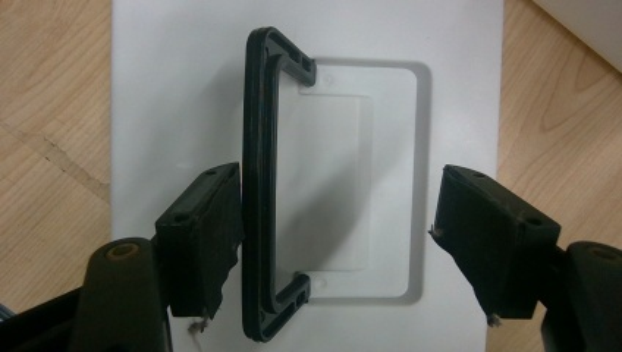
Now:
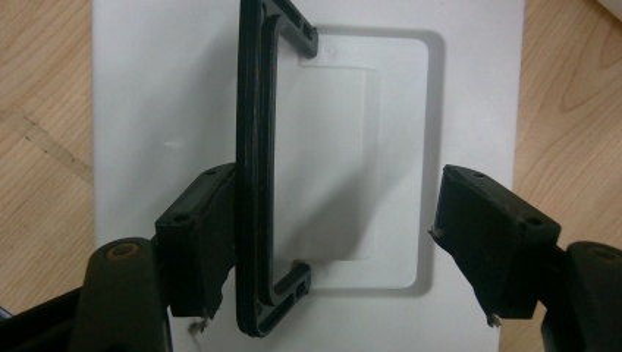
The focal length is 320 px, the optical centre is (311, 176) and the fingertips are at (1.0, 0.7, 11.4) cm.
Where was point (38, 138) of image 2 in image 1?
[57, 158]
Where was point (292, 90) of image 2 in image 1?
[292, 115]
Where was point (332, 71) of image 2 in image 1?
[329, 98]
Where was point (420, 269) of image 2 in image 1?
[411, 278]
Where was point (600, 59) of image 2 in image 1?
[576, 83]
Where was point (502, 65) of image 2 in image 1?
[484, 91]
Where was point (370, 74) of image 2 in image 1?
[363, 100]
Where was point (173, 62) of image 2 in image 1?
[185, 91]
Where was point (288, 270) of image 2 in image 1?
[289, 281]
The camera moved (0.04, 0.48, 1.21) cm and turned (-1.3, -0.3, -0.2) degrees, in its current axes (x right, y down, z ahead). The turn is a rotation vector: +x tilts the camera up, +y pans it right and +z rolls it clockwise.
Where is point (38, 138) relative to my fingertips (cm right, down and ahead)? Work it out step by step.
Match in image 1: (57, 158)
Lens distortion: small
With the camera's turn undone = (57, 158) rotated by (1.3, 0.3, 0.2) degrees = (59, 150)
Disparity in x = 59 − 38 = 21 px
Pixels from centre = 59 − 311 = -252 px
Depth = (focal length × move right − pixels from centre × move ahead) / disparity = (320 × 0.04 − (-252) × 1.21) / 21 = (12.8 − (-304.92)) / 21 = 317.72 / 21 = 15.1 cm
Right of the camera = (x − centre x) × depth / focal length = (38 − 311) × 15.1 / 320 = -12.9 cm
Down from the camera = (y − centre y) × depth / focal length = (138 − 176) × 15.1 / 320 = -1.8 cm
From the fingertips = (right, down, depth) − fingertips = (-12.9, -1.8, 15.1) − (1.0, 0.7, 11.4) = (-13.9, -2.5, 3.7) cm
Between the fingers? no
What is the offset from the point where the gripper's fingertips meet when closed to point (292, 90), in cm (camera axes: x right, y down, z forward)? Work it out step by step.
Match in image 1: (292, 115)
Lens distortion: small
With the camera's turn undone = (292, 115) rotated by (1.3, 0.3, 0.2) degrees = (294, 107)
Disparity in y = 107 − 90 = 17 px
Pixels from centre = 107 − 176 = -69 px
Depth = (focal length × move down − pixels from centre × move ahead) / disparity = (320 × 0.48 − (-69) × 1.21) / 17 = (153.6 − (-83.49)) / 17 = 237.09 / 17 = 13.9 cm
Right of the camera = (x − centre x) × depth / focal length = (292 − 311) × 13.9 / 320 = -0.8 cm
Down from the camera = (y − centre y) × depth / focal length = (90 − 176) × 13.9 / 320 = -3.7 cm
From the fingertips = (right, down, depth) − fingertips = (-0.8, -3.7, 13.9) − (1.0, 0.7, 11.4) = (-1.8, -4.4, 2.5) cm
Between the fingers? no
